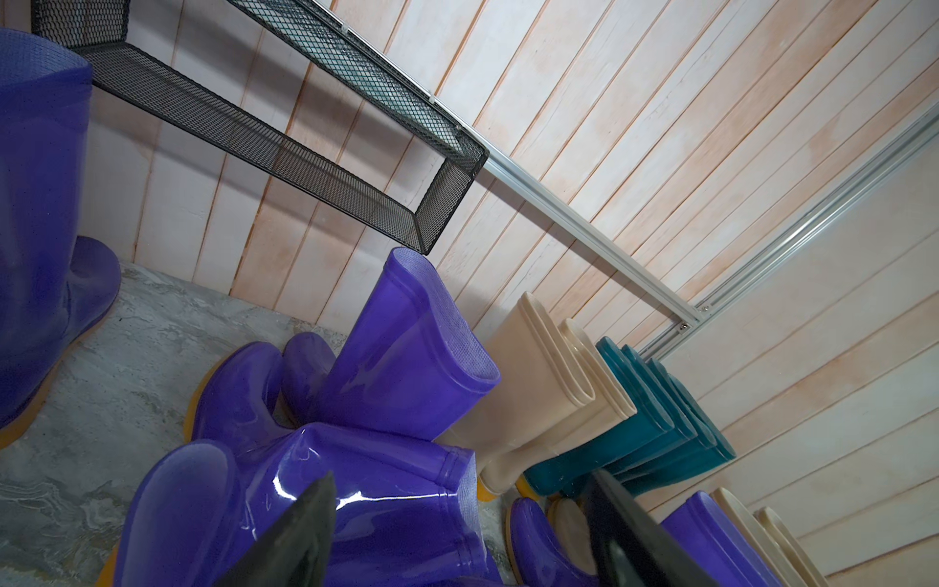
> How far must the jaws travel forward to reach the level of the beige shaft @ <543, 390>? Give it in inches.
9.1 inches
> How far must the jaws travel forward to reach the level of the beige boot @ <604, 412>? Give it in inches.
9.6 inches
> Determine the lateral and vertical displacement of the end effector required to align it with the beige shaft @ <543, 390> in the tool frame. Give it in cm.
9.4 centimetres right and 16.9 centimetres down
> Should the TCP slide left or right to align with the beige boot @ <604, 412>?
Right
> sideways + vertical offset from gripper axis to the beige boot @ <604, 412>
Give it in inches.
7.0 inches right and 8.4 inches down
